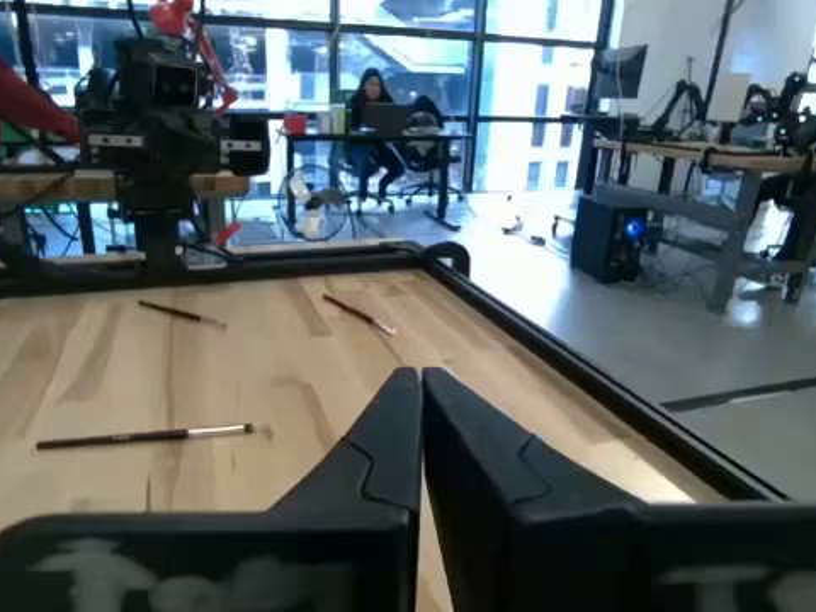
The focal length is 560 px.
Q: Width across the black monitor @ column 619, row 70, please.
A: 33.1 centimeters
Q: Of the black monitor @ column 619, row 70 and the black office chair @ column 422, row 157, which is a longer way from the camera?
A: the black office chair
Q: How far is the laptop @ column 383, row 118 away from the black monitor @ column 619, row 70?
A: 172.1 centimeters
